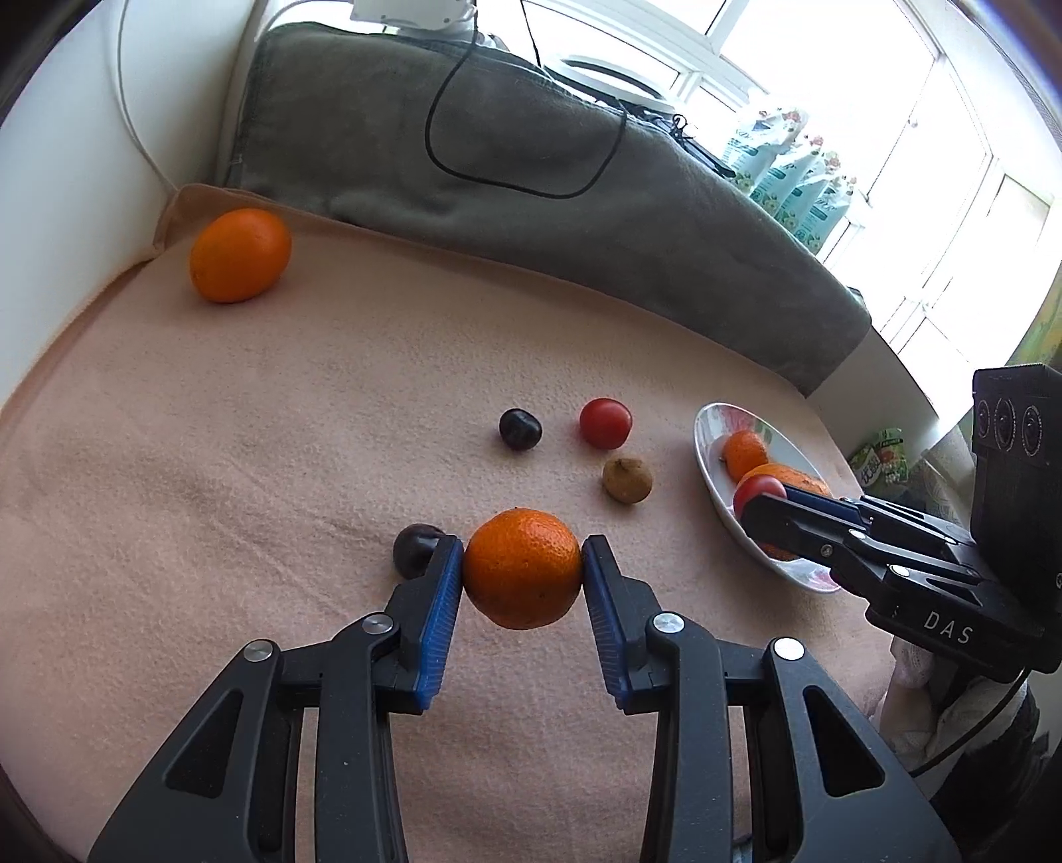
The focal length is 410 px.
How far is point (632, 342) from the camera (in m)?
0.383
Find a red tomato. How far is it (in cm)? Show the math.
Position in the image: (606, 423)
Opposite edges: (580, 412), (628, 434)
Apparent span = √((628 − 580)² + (434 − 412)²) = 53 px
Real span ≈ 3.3 cm
Distance = focal length × real span / apparent span = 410 × 3.3 / 53 = 25.5 cm
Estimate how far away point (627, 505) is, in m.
0.231
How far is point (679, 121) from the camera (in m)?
0.364
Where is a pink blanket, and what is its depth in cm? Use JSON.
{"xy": [212, 477], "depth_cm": 13.9}
